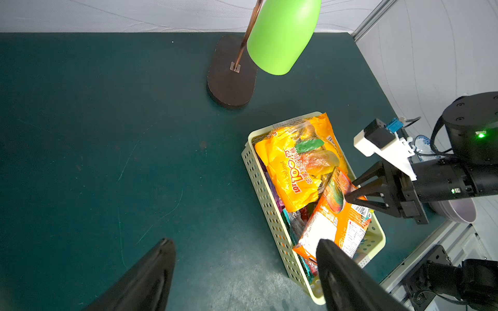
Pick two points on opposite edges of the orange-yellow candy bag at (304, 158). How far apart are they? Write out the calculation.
Real span ≈ 12.0 cm
Endpoints: (287, 125), (319, 187)
Span in the image = √((319 − 287)² + (187 − 125)²) = 70 px
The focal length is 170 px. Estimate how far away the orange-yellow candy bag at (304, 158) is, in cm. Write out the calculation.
Distance = focal length × real span ÷ span in the image = 170 × 12.0 ÷ 70 = 29.1 cm
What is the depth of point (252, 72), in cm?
46.1
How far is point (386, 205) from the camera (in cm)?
27.8
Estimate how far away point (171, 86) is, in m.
0.398
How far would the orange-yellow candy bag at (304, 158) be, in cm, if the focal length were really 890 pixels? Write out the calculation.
Distance = focal length × real span ÷ span in the image = 890 × 12.0 ÷ 70 = 152.6 cm
